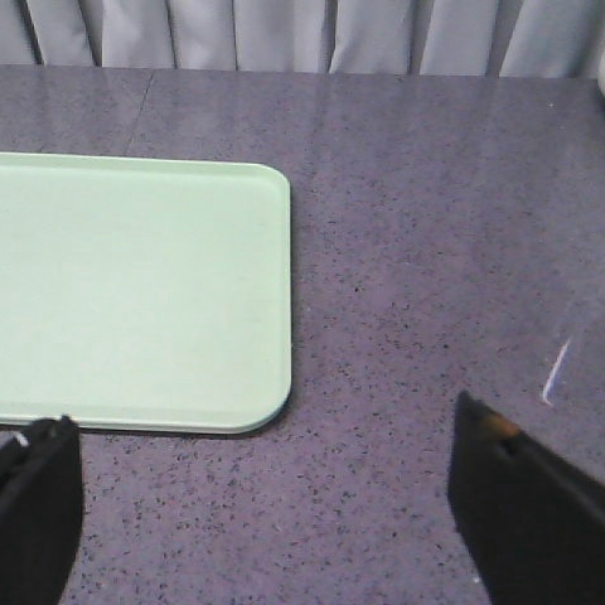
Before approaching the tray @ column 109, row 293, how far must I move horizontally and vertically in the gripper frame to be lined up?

left by 9.7 centimetres, down by 7.5 centimetres

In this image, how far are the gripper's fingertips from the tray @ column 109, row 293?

about 30.6 centimetres

